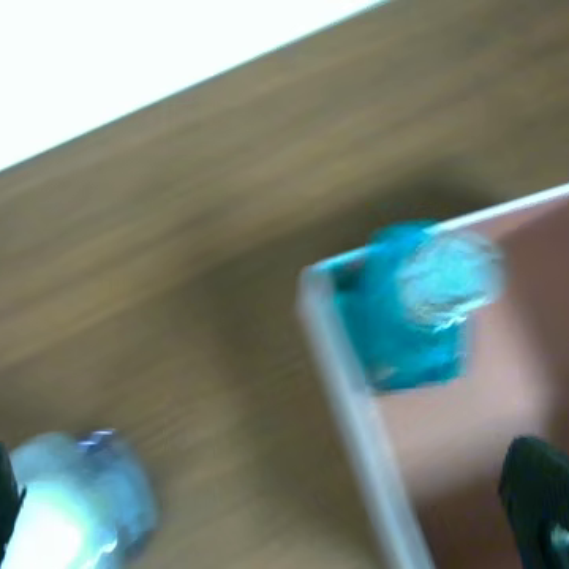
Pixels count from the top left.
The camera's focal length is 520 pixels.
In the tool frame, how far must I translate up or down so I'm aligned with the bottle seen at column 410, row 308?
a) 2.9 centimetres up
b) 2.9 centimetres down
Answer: b)
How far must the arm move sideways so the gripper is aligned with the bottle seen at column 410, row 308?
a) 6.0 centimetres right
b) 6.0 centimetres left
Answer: a)
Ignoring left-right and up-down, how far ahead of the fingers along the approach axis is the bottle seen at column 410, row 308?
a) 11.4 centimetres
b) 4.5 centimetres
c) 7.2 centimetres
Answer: a)
